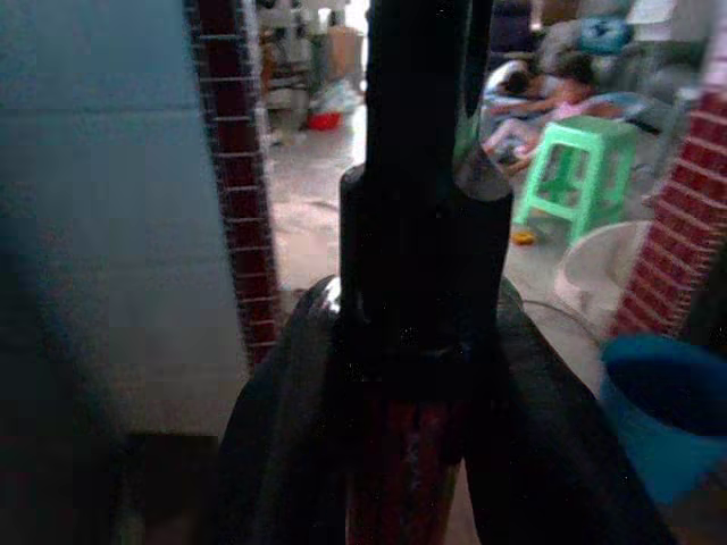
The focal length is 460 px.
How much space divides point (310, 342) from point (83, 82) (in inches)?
25.69

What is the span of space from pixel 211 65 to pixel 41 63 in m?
0.198

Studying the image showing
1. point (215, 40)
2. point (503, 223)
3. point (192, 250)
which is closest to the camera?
point (503, 223)

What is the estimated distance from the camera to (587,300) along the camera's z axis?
1.328 meters

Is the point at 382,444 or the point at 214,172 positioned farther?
the point at 214,172

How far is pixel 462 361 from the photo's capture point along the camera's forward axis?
65 millimetres

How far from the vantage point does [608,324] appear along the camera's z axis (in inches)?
50.39

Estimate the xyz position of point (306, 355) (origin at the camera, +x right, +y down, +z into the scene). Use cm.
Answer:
(-0.9, 1.2, 6.7)

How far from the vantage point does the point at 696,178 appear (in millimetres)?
911

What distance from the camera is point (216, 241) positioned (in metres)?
0.707

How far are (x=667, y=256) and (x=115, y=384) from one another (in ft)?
3.767

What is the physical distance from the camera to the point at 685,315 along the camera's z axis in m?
0.975

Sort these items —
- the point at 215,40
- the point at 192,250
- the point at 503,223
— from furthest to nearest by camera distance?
the point at 192,250 → the point at 215,40 → the point at 503,223

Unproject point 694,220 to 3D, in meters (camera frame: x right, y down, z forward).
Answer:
(0.654, -0.102, 0.925)

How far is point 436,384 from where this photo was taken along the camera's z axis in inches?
2.58

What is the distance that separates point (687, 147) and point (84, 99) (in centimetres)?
106.1

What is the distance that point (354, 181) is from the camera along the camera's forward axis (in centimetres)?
6.2

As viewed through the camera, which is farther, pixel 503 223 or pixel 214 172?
pixel 214 172

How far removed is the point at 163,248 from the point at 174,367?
254 mm

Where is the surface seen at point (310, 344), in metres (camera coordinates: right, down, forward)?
(-0.008, 0.011, 0.068)

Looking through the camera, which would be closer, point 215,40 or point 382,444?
point 382,444

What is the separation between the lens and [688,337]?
39.53 inches

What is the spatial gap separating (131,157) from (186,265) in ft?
0.591
